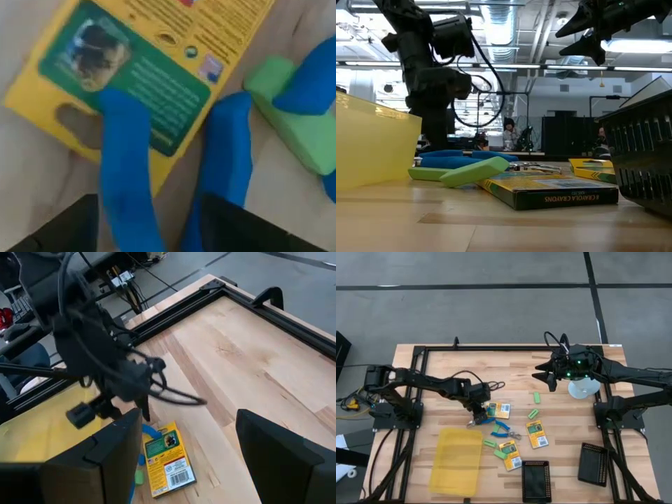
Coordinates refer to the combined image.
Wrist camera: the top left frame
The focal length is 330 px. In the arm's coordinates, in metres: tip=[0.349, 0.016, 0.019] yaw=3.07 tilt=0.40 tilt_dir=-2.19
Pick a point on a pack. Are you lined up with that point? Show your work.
Pack: at (151, 52)
Where the gripper would land: (143, 200)
Offset right in the picture ≈ 0.006 m
Offset up in the picture ≈ 0.056 m
Picture right, in the arm's axes = (cos(yaw), sin(yaw)) = (cos(3.07), sin(3.07)) = (-0.997, 0.072)
Picture up, in the arm's axes = (-sin(yaw), cos(yaw)) = (-0.072, -0.997)
Move = offset right * picture right + offset up * picture up = 0.006 * (-0.997, 0.072) + 0.056 * (-0.072, -0.997) = (-0.010, -0.055) m
Target = tip + move = (0.349, 0.016) + (-0.010, -0.055) = (0.339, -0.039) m
Length of the move = sqrt((-0.010)^2 + (-0.055)^2) = 0.056 m
Lined up (within 0.02 m)? 0.056 >= 0.02, so no
